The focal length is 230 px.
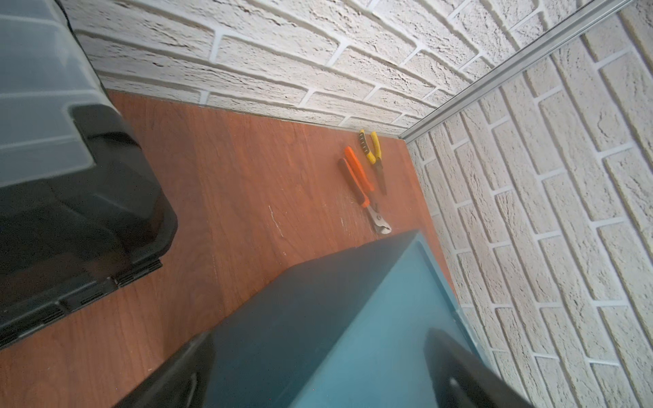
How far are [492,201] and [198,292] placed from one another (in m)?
0.679

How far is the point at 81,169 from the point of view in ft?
0.382

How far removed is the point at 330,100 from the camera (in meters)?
0.470

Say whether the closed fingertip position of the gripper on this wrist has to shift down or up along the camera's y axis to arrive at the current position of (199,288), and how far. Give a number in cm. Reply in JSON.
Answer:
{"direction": "down", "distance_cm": 4.2}

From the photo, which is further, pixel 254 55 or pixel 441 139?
pixel 441 139

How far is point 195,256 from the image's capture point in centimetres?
29.4

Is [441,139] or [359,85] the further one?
[441,139]

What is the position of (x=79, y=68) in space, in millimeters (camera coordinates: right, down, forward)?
(-137, -75, 129)

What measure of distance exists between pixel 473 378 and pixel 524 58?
0.676 metres

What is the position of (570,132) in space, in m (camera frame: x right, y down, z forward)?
(0.517, -0.150, 0.473)

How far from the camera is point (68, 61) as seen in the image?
12.6cm

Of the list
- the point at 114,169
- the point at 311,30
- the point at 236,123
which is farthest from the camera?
the point at 236,123

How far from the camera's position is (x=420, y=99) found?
57.3cm

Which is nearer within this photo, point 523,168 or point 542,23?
point 542,23

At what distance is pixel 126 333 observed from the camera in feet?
0.777

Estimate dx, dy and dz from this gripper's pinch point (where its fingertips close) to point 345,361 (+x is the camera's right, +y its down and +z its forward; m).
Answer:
(0.012, 0.021, 0.019)

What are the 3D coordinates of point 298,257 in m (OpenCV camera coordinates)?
(-0.039, 0.075, 0.378)

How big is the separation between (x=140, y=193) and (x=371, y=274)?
0.156 metres

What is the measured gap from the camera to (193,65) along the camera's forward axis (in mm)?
313

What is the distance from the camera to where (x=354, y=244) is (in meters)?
0.460

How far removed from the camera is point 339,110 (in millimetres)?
512

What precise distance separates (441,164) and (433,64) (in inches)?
11.37

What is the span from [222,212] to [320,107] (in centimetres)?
29.2

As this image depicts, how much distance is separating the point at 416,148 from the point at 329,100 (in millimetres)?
385

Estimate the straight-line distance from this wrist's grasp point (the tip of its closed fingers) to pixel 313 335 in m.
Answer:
0.043

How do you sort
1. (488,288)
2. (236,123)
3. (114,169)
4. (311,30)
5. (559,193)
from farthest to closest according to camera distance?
(488,288)
(559,193)
(236,123)
(311,30)
(114,169)

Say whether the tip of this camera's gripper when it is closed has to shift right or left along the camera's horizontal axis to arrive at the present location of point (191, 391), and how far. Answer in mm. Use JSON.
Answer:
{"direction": "left", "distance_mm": 41}
